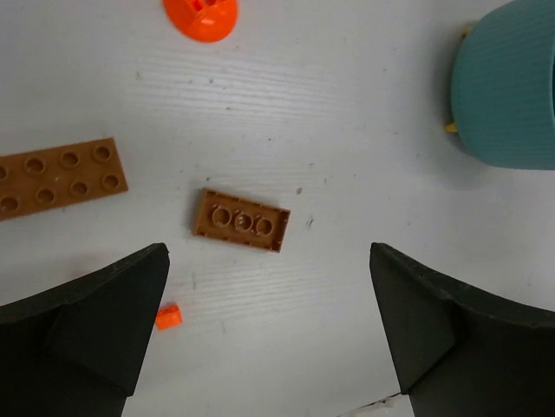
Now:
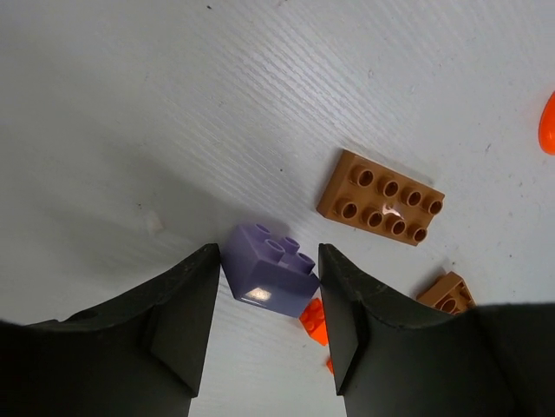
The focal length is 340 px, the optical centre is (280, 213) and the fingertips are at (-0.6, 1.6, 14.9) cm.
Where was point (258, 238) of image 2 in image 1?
out of view
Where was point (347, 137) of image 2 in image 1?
out of view
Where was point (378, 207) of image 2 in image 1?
[38, 185]
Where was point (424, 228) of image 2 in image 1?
[112, 174]
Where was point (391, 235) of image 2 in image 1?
[80, 198]
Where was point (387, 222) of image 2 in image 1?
[66, 191]
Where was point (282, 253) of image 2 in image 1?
out of view
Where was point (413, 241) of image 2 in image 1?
[112, 190]
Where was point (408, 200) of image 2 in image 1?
[65, 163]
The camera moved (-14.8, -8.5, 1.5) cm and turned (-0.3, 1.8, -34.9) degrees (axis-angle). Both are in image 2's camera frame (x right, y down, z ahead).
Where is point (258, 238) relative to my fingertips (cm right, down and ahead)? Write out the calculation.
In image 1: out of view, so can't triangulate
Depth ~ 14.0 cm
Right of the camera = (x - centre x) * depth / focal length = (258 - 280) * 14.0 / 340 = -0.9 cm
Down from the camera = (y - centre y) * depth / focal length = (238 - 213) * 14.0 / 340 = 1.0 cm
From the fingertips = (right, down, depth) - fingertips = (-0.9, 1.0, 14.0) - (-0.6, 1.6, 14.9) = (-0.3, -0.6, -0.9) cm
Is that point where the fingertips would close? maybe
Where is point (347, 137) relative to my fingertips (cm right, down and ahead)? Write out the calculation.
In image 1: out of view, so can't triangulate
Depth ~ 15.2 cm
Right of the camera = (x - centre x) * depth / focal length = (347 - 280) * 15.2 / 340 = 3.0 cm
Down from the camera = (y - centre y) * depth / focal length = (137 - 213) * 15.2 / 340 = -3.4 cm
From the fingertips = (right, down, depth) - fingertips = (3.0, -3.4, 15.2) - (-0.6, 1.6, 14.9) = (3.6, -5.0, 0.3) cm
Is that point where the fingertips would close? no
